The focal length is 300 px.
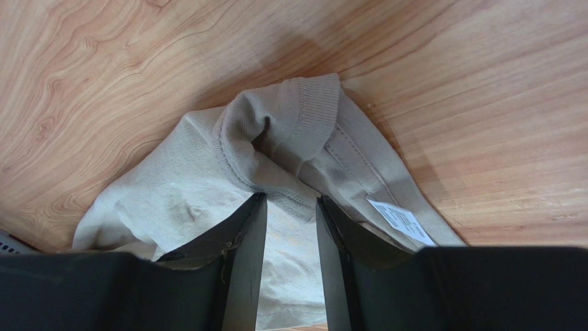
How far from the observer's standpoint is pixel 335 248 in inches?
3.17

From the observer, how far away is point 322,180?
158mm

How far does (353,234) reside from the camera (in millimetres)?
92

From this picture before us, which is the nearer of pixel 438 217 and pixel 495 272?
pixel 495 272

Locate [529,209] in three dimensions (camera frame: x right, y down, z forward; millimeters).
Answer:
(119, 22, 145)

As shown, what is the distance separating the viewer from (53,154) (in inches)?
10.32

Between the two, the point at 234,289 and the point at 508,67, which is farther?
the point at 508,67

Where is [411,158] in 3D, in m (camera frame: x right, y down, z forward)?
(0.060, -0.003, 0.145)

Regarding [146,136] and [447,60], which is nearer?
[447,60]

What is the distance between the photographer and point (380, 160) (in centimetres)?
14.4

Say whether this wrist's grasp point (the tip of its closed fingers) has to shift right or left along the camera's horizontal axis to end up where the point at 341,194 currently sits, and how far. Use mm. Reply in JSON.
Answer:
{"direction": "right", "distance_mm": 29}

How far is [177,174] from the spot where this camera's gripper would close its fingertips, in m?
0.080

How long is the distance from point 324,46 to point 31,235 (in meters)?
0.623

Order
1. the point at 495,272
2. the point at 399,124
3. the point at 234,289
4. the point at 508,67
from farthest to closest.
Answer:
the point at 399,124
the point at 508,67
the point at 234,289
the point at 495,272

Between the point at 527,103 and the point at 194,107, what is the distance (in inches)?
6.07

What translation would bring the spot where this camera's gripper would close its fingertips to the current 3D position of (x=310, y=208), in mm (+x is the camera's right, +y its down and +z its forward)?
(11, 6, 3)

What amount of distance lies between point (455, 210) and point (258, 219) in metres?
0.111

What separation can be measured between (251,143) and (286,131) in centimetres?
1.9

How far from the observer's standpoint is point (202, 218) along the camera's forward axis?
0.226 meters

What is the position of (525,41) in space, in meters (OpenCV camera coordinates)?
(0.078, -0.041, 0.097)

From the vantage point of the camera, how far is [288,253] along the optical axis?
23.8 centimetres

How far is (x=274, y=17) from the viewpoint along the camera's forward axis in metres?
0.117

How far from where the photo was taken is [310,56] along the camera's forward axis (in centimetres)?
12.4

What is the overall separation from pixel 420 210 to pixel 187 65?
144 millimetres

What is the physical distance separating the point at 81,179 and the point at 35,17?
6.66 inches

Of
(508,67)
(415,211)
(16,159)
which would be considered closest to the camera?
(508,67)

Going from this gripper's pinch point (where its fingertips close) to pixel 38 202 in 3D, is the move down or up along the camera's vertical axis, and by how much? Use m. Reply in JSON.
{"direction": "down", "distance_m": 0.031}
